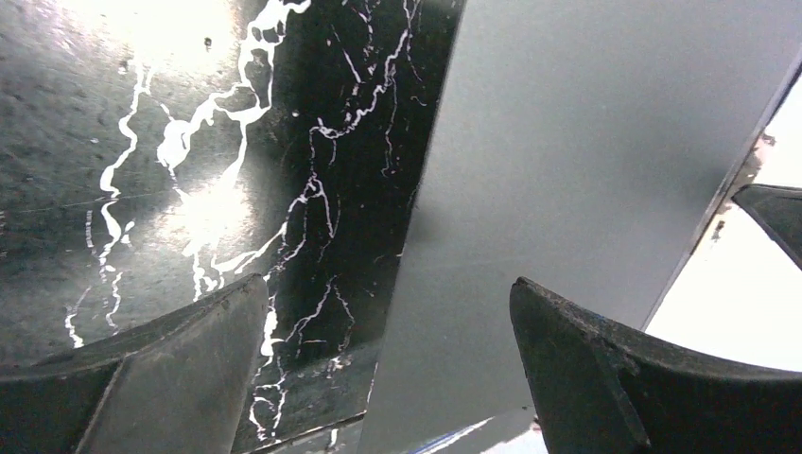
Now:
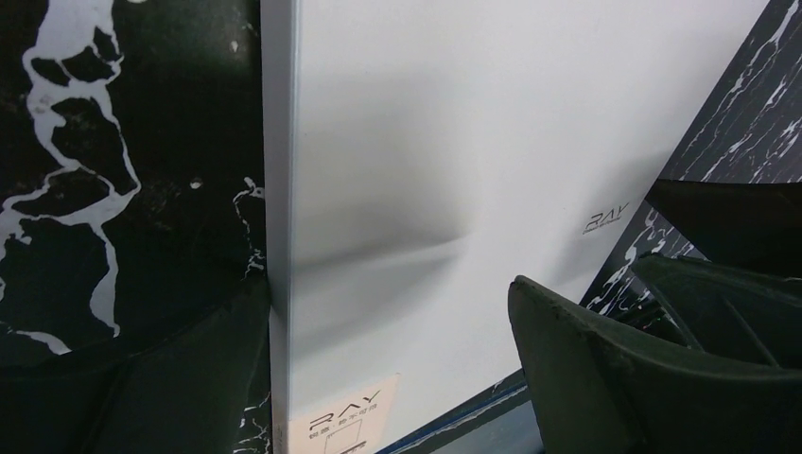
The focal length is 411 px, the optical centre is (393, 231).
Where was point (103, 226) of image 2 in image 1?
[246, 126]
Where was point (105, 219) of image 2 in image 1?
[248, 122]
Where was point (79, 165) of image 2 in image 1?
[249, 84]
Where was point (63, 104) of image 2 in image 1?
[255, 50]
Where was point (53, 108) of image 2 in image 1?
[251, 51]
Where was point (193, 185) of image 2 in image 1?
[294, 114]
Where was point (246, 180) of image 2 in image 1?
[318, 119]
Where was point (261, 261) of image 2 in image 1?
[315, 183]
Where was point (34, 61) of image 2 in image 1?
[252, 28]
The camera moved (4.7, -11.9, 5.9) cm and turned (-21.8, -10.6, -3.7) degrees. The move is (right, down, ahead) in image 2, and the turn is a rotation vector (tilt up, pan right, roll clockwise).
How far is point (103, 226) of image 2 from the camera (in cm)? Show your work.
Match in image 1: (246, 126)
Lens distortion: small
Corrected for the turn = (246, 126) rotated by (21.8, 10.6, 3.7) degrees = (322, -67)
Parallax in y = -67 - 226 = -293 px
Pixels from centre = -67 - 231 = -298 px
Depth = (focal length × move down - pixels from centre × move ahead) / parallax = (411 × (-11.9) - (-298) × 5.9) / (-293) = (-4890.9 - (-1758.2)) / (-293) = -3132.7 / (-293) = 10.7 cm
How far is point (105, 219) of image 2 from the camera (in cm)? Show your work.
Match in image 1: (248, 122)
Lens distortion: small
Corrected for the turn = (248, 122) rotated by (21.8, 10.6, 3.7) degrees = (324, -72)
Parallax in y = -72 - 219 = -291 px
Pixels from centre = -72 - 231 = -303 px
Depth = (focal length × move down - pixels from centre × move ahead) / parallax = (411 × (-11.9) - (-303) × 5.9) / (-291) = (-4890.9 - (-1787.7)) / (-291) = -3103.2 / (-291) = 10.7 cm
